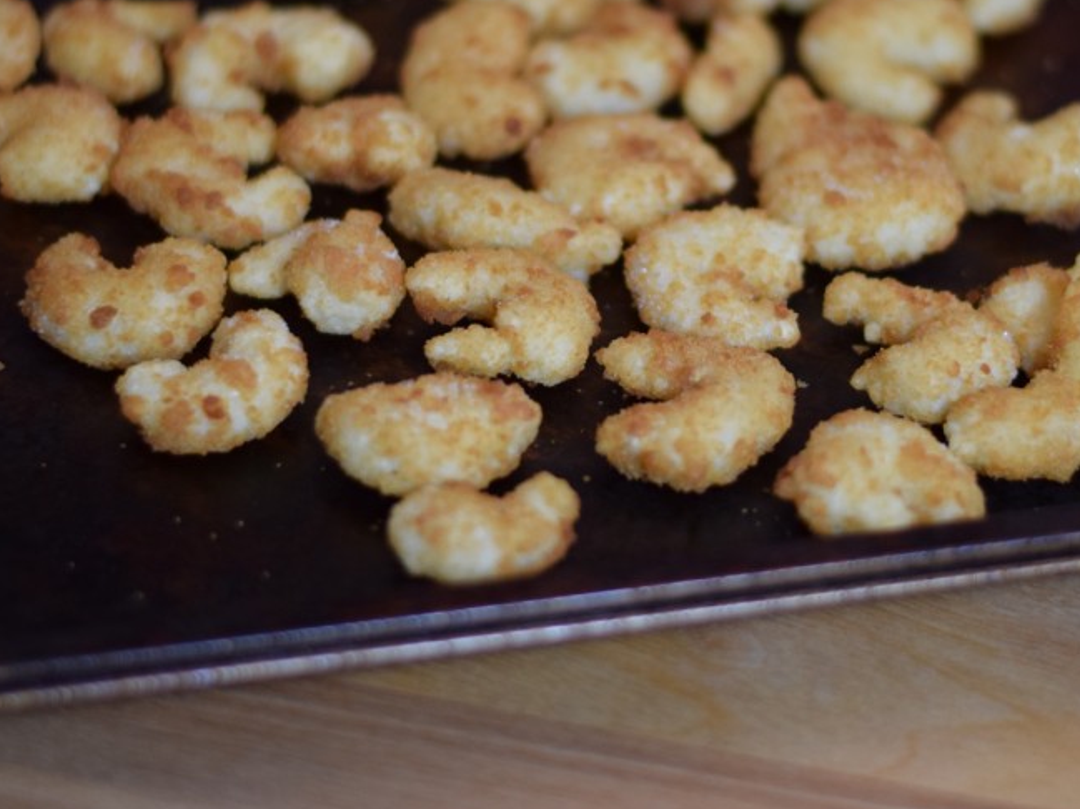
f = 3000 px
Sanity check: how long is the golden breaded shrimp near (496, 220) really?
5.2 cm
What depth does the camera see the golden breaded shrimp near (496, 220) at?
65.8 cm
